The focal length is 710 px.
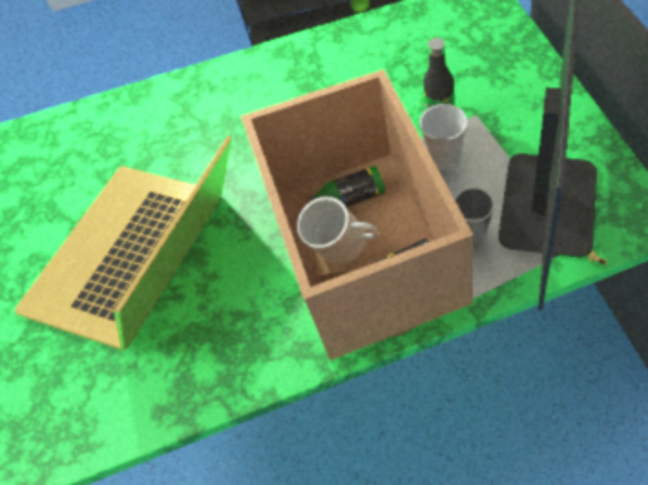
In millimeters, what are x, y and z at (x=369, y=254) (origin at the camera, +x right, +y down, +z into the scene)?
(83, 21, 1285)

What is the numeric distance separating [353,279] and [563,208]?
1.568 feet

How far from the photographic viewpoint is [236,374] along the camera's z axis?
1211 millimetres

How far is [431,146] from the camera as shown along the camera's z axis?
1.298m

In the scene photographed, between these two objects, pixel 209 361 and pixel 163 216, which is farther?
pixel 163 216

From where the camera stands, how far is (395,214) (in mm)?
1321

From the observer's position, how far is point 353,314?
1.092m

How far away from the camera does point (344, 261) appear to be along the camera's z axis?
45.43 inches

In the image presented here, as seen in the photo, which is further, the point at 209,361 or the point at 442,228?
the point at 209,361

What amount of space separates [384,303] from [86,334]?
0.533 meters

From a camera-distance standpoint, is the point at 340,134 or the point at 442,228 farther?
the point at 340,134

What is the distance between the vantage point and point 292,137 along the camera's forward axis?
4.198 ft

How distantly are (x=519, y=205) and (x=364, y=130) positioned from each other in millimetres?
323

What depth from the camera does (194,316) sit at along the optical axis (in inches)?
50.58

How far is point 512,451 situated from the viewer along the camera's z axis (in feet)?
6.088

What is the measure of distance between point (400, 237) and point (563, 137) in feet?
1.598

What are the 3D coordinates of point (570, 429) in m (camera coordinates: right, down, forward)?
(0.658, 0.504, 1.854)
